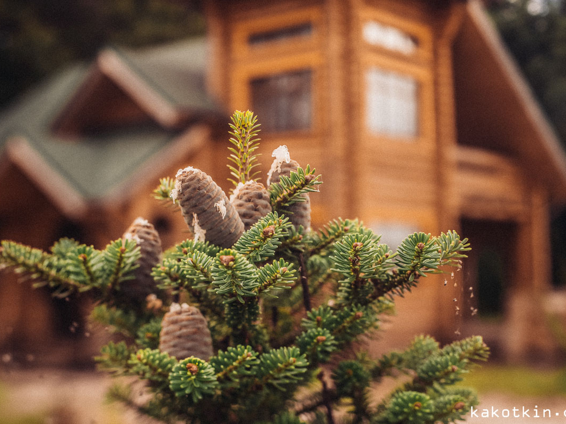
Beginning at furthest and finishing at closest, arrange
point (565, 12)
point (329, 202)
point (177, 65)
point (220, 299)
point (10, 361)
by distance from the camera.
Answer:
point (177, 65) > point (329, 202) > point (565, 12) > point (10, 361) > point (220, 299)

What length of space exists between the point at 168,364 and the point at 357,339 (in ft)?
1.42

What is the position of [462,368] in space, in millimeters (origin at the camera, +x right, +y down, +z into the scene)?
(416, 363, 1390)

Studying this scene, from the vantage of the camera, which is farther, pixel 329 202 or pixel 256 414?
pixel 329 202

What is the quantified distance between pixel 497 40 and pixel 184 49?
7105 millimetres

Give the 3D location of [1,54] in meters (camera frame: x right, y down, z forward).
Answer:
(-8.22, -4.60, 17.43)

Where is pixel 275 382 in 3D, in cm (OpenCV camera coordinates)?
(-2, 35, 122)

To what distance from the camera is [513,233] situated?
1435 centimetres

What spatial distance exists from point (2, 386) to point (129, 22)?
1484 cm

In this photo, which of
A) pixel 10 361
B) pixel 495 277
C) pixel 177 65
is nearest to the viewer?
pixel 10 361

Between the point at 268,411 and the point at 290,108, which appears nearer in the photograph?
the point at 268,411

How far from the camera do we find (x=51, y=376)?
1.58m

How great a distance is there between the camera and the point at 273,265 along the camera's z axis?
1.11 meters

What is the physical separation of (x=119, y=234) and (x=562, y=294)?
856 cm

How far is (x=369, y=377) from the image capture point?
1.41 metres

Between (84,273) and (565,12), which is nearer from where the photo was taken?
(84,273)

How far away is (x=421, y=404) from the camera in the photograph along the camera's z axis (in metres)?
1.25

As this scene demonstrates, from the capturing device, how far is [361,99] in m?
10.2

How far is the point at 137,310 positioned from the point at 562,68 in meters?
10.6

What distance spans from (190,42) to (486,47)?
7163 mm

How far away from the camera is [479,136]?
539 inches

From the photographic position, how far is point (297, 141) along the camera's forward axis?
407 inches

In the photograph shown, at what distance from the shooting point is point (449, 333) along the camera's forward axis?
10.8 m
